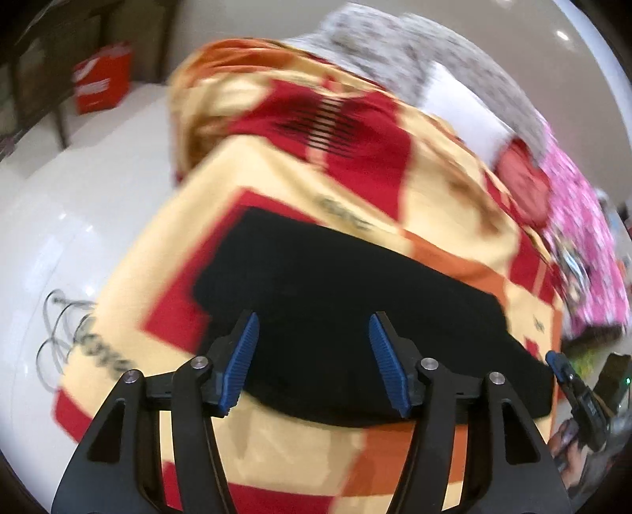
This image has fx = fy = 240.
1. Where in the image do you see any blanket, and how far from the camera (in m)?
x=276, y=189, 0.231 metres
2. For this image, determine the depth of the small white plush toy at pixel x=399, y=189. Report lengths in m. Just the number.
Not in view.
